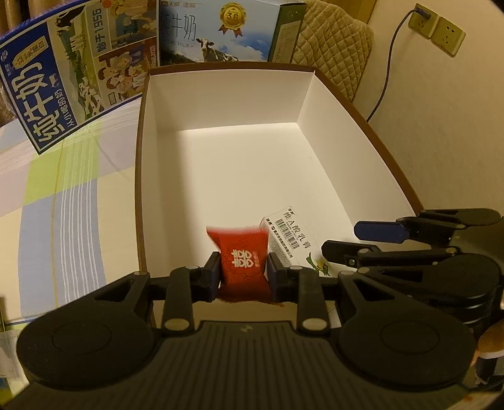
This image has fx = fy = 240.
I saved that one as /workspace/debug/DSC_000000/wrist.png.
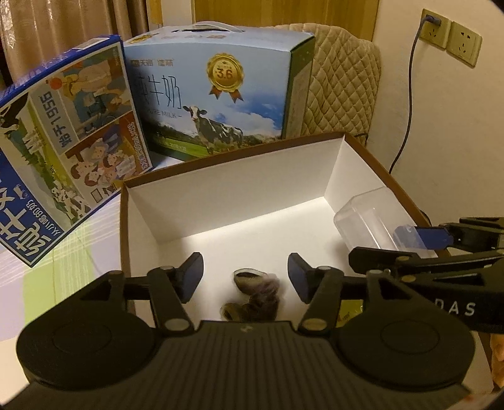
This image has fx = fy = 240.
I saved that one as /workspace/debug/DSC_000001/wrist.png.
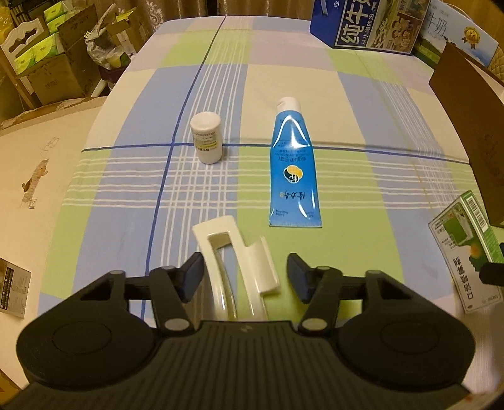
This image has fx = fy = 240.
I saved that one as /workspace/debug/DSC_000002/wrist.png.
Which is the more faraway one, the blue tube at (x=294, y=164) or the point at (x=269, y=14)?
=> point at (x=269, y=14)
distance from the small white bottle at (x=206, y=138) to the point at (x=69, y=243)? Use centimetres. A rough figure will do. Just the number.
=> 17
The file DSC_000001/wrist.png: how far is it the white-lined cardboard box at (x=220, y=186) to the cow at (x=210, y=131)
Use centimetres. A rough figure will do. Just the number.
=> 10
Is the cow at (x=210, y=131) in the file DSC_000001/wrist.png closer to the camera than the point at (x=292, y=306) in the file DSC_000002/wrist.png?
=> No.
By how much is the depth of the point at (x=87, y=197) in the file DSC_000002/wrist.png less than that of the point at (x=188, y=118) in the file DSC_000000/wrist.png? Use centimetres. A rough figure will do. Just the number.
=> 13
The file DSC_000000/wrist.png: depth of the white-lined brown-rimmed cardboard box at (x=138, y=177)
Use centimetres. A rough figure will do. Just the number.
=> 16
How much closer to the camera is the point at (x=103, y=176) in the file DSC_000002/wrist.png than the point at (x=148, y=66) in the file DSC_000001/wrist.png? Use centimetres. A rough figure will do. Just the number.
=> 4
